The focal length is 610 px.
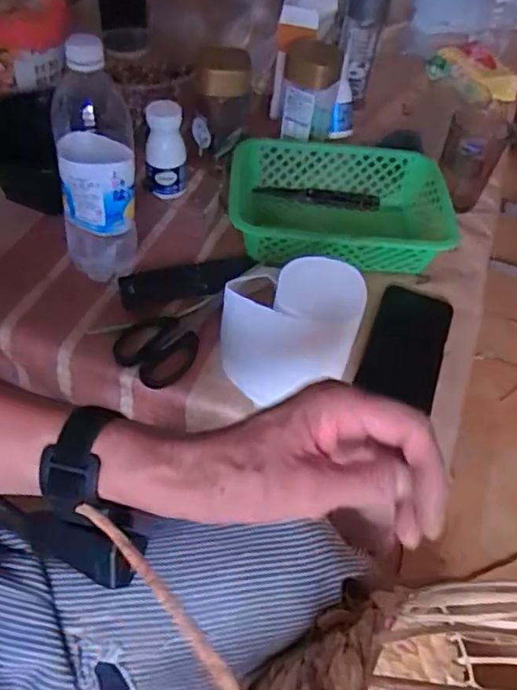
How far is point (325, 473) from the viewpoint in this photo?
1.005 feet

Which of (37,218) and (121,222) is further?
(37,218)

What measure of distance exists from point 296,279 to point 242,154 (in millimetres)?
312

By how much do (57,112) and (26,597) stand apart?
410mm

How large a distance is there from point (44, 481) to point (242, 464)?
117 millimetres

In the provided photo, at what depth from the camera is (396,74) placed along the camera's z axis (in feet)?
3.533

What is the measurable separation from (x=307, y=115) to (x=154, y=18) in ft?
1.218

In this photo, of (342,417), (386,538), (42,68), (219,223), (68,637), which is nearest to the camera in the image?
(342,417)

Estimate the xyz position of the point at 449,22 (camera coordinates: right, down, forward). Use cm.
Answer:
(34.2, -57.8, 109.2)

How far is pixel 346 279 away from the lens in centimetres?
50.0

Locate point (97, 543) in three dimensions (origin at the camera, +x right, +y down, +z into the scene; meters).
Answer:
(-0.092, 0.113, 0.352)

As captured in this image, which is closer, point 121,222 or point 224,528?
point 224,528

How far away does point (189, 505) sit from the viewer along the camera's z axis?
1.051 feet

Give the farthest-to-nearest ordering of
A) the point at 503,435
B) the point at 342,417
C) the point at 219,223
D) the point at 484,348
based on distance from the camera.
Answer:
the point at 484,348, the point at 503,435, the point at 219,223, the point at 342,417

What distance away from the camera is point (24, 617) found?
0.402m

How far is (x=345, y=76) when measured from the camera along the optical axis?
86.5 centimetres

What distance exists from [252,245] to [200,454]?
1.223ft

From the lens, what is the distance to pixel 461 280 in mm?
717

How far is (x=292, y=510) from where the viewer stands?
12.08 inches

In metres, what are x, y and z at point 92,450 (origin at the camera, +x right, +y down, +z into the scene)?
(-0.090, 0.057, 0.333)

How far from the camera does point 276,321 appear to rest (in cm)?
48.1

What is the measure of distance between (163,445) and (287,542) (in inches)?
6.99

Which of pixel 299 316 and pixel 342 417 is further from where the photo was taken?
pixel 299 316
